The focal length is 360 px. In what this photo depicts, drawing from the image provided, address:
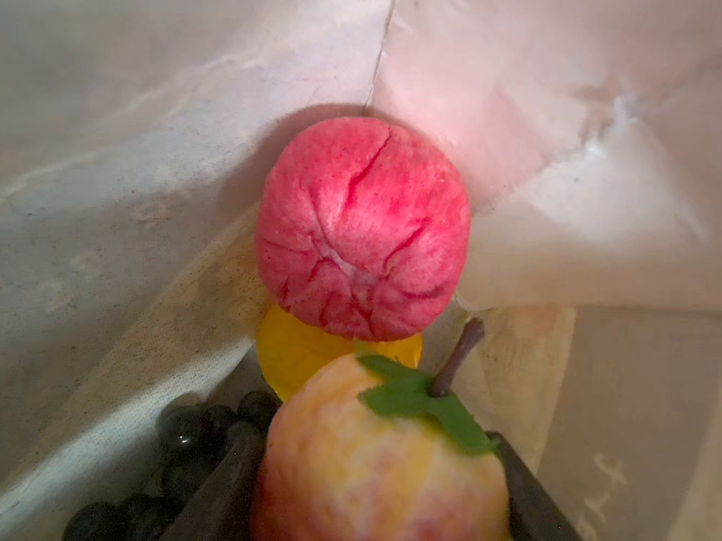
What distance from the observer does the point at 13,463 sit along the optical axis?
0.361 ft

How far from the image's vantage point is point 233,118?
0.310 ft

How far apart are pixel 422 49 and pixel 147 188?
79 mm

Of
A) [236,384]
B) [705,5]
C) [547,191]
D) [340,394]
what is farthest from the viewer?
[236,384]

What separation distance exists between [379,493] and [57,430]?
11.1 centimetres

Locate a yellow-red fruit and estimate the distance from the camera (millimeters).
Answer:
(378, 506), 66 millimeters

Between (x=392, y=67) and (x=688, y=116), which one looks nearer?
(x=688, y=116)

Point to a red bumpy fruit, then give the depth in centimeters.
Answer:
(361, 225), 9.0 centimeters

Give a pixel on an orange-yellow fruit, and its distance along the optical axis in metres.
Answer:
(288, 359), 0.147 metres

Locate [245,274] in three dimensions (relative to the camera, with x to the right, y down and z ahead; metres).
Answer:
(-0.048, 0.001, 0.151)

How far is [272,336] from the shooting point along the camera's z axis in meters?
0.151

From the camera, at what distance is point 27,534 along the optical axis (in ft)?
0.416

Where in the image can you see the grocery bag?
(63, 168)

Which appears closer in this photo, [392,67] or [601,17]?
[601,17]

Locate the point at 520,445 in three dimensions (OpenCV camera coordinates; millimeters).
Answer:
(66, 68, 154)

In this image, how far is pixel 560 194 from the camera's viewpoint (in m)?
0.099

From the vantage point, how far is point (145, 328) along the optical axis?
0.127 meters

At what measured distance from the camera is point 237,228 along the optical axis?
0.424 feet

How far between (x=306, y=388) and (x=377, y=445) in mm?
23

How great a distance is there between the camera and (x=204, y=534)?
0.065m

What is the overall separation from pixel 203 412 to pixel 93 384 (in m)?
0.049
